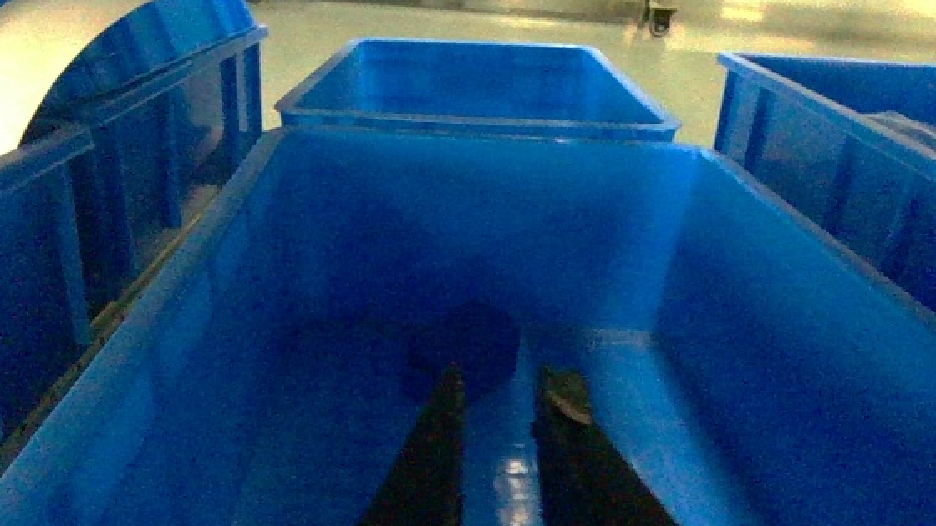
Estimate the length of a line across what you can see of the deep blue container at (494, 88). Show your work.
Actual size: about 31.6 cm
Edge pixels: (304, 80), (648, 95)
Apparent size = sqrt((648 - 304)^2 + (95 - 80)^2) = 344 px
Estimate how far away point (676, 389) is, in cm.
47.3
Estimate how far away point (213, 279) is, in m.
0.297
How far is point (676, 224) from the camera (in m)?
0.493
